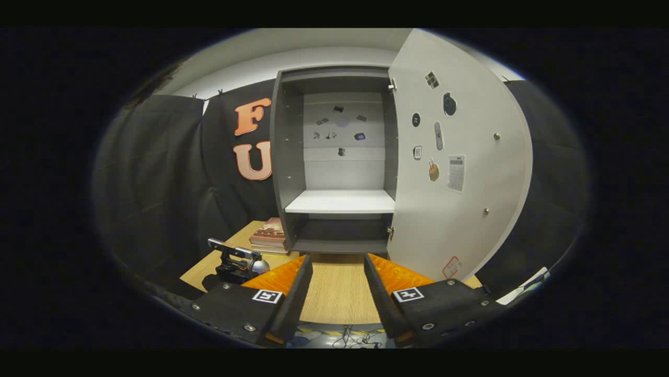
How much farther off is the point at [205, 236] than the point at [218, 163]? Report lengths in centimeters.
17.3 cm
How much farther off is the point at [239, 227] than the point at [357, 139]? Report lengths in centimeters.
42.0 cm
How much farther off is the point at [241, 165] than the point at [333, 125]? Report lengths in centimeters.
26.1 cm
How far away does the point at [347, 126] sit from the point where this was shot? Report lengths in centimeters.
65.4 cm
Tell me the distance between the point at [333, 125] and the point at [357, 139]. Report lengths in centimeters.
13.6 cm
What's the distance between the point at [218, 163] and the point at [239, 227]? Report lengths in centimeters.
60.2 cm
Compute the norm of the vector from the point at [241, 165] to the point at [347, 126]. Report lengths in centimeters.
75.4 cm
